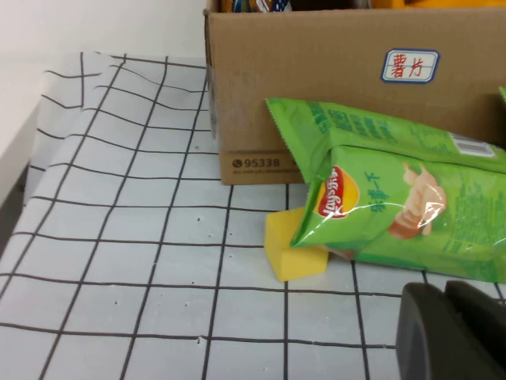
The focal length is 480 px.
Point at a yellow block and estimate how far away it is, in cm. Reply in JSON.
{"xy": [292, 263], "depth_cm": 33.0}
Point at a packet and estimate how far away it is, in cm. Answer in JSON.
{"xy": [408, 194], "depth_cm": 29.1}
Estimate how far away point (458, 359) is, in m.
0.078
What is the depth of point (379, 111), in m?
0.369
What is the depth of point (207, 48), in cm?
34.2
